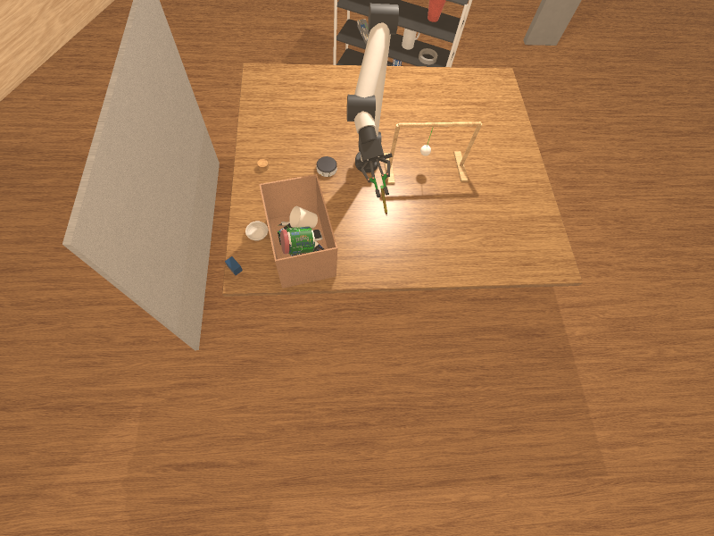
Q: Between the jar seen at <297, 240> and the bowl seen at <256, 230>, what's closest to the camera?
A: The jar is closer.
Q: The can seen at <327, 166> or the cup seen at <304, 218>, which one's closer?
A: Closer: the cup
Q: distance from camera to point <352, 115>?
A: I'd say 1.20 meters.
